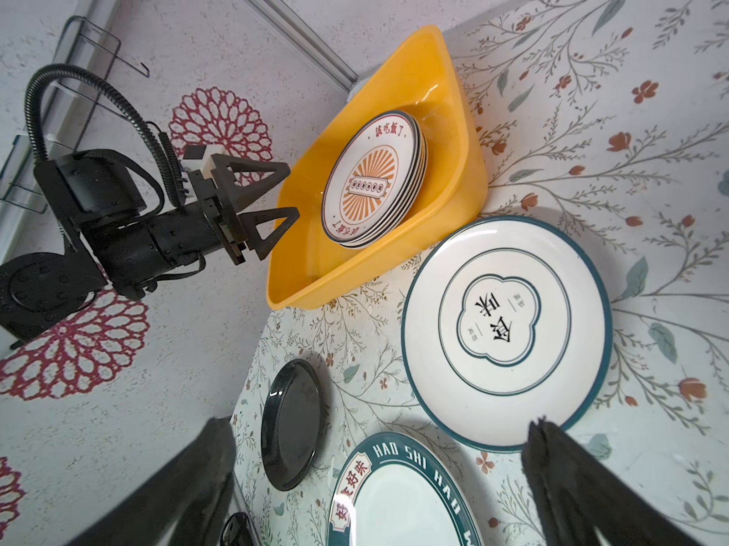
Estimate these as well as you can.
The way the glossy black plate @ <293, 417> must go, vertically in the frame, to land at the yellow plastic bin @ <430, 103> is up.
In the photo, the yellow plastic bin @ <430, 103> appears, relative to the glossy black plate @ <293, 417>, more to the right.
camera-frame move from the top plate @ <375, 167> to the glossy black plate @ <293, 417>: 116 millimetres left, 324 millimetres down and 16 millimetres forward
